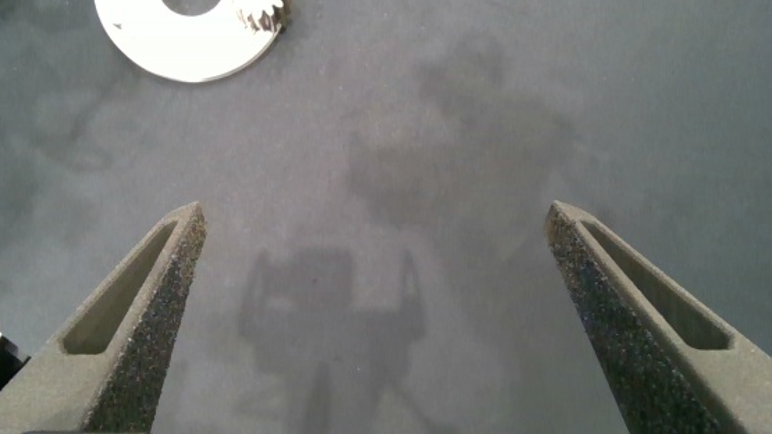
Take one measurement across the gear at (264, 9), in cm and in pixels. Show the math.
Real span ≈ 3.5 cm
Edge pixels: (235, 9), (288, 9)
Span in the image = 288 - 235 = 53 px
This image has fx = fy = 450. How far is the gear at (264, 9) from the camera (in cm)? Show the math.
Distance from the camera = focal length · real span / span in the image = 450 · 3.5 / 53 = 29.7 cm
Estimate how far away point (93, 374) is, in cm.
7.3
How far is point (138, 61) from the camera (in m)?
0.316
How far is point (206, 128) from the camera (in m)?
0.324
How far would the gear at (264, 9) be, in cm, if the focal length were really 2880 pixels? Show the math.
Distance from the camera = focal length · real span / span in the image = 2880 · 3.5 / 53 = 190.2 cm
